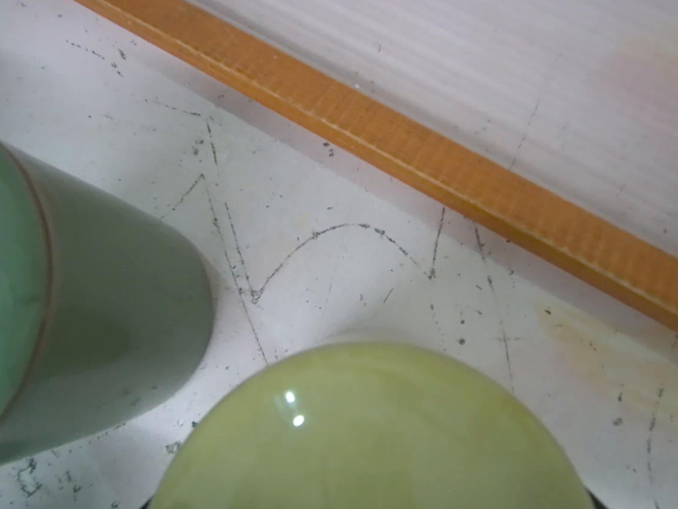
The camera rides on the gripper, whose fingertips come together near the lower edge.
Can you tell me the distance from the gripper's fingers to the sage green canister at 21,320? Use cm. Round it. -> About 8cm straight-line.
